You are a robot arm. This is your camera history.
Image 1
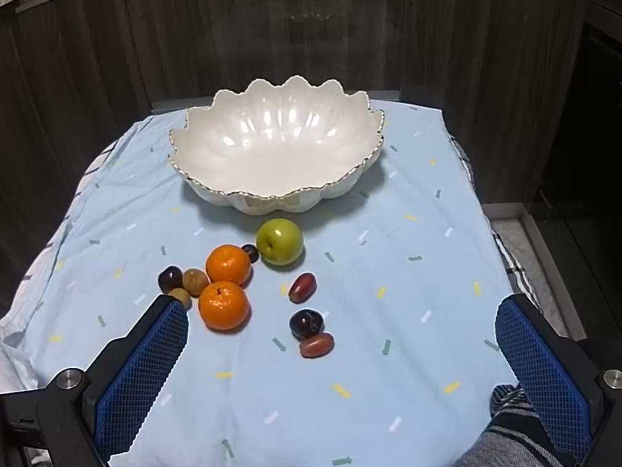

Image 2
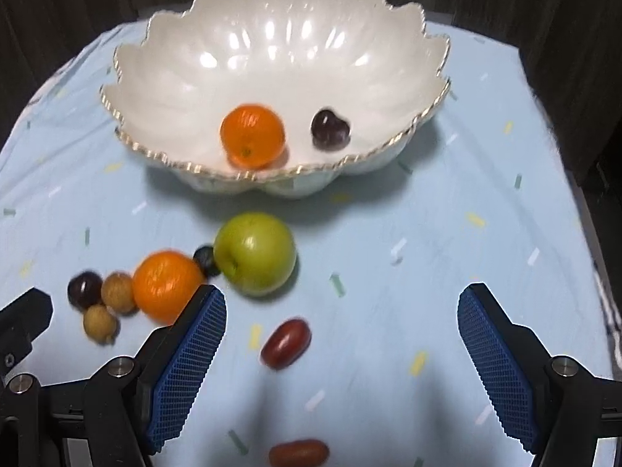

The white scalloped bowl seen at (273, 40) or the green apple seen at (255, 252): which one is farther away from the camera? white scalloped bowl
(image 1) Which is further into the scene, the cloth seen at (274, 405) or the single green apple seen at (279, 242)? single green apple
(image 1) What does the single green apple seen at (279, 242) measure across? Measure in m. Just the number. 0.049
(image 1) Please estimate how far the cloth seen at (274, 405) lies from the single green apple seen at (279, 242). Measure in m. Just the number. 0.158
